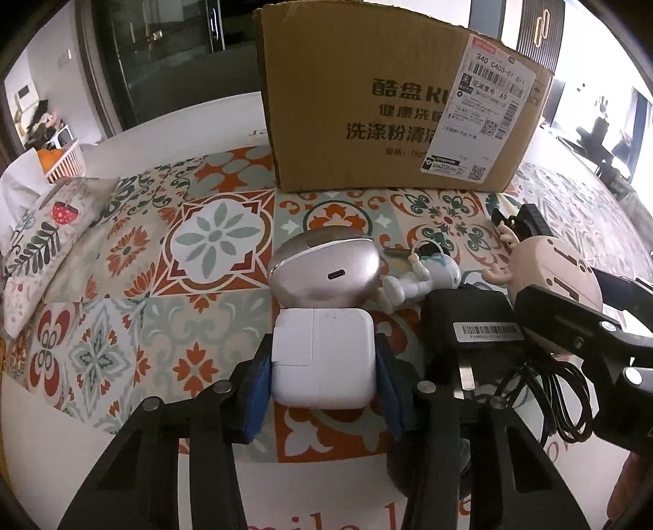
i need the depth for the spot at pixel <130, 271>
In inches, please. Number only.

6.2

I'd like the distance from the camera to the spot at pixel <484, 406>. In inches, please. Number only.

2.5

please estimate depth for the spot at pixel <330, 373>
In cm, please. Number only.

9.4

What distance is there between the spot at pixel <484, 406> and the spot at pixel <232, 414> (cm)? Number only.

8.3

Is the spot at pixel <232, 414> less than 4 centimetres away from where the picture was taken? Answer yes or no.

no

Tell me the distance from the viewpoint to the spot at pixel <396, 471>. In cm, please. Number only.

7.9

